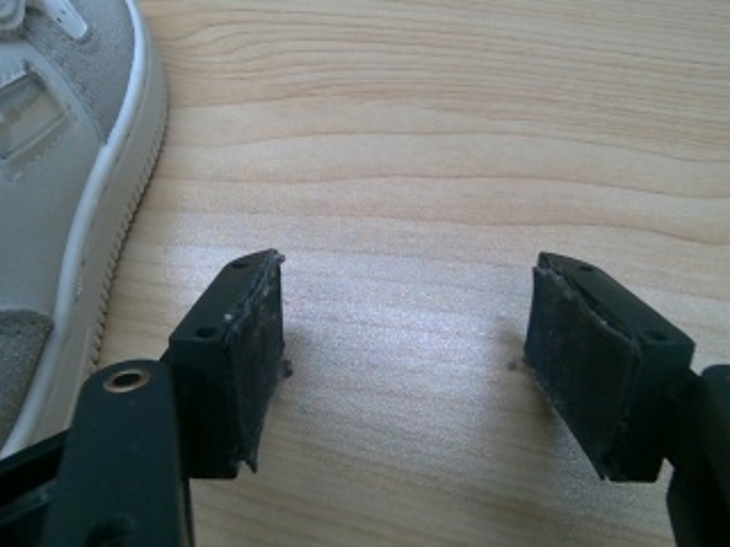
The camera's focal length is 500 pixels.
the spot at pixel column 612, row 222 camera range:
12.5 centimetres
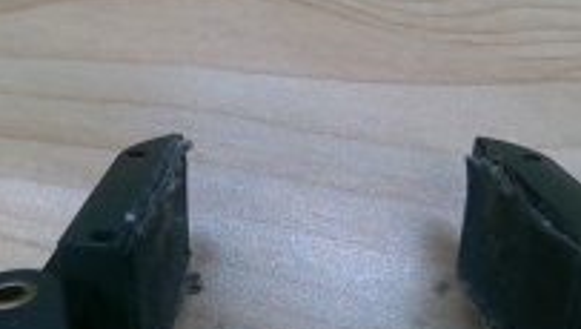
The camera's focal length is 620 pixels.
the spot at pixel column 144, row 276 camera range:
7.0 centimetres
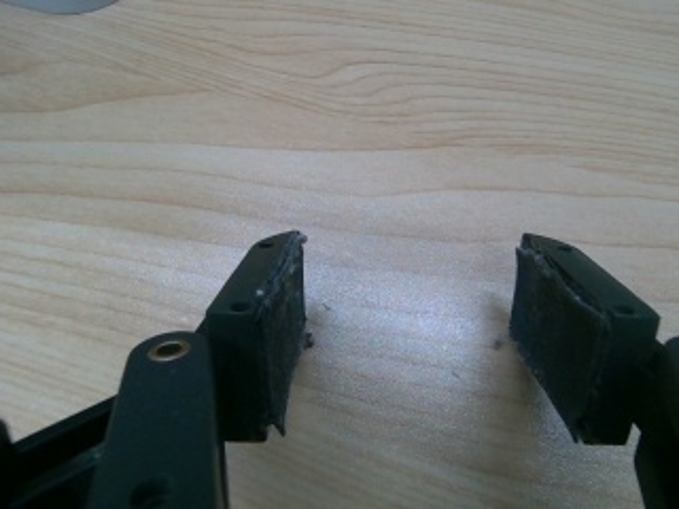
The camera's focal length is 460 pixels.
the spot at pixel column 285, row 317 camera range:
8.1 centimetres
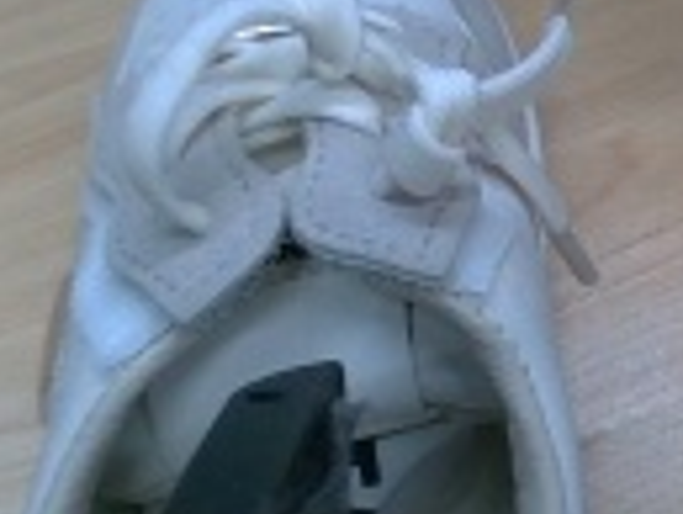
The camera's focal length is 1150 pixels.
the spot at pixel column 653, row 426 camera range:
17.4 centimetres
